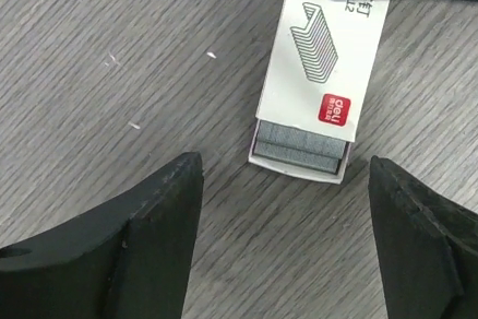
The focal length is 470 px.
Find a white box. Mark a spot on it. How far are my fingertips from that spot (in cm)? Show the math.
Where the fingertips would meet: pixel (282, 167), depth ~ 14.9 cm
White box: pixel (321, 54), depth ~ 14.0 cm
Forward = object depth - fingertip depth = 14.0 - 14.9 = -0.9 cm
Right of the fingertips ~ 1.2 cm
Down from the fingertips ~ -3.5 cm
Distance = sqrt(forward**2 + right**2 + down**2) = sqrt((-0.9)**2 + 1.2**2 + (-3.5)**2) = 3.8 cm
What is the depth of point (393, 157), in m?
0.158
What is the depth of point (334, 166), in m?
0.142
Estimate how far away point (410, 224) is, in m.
0.097
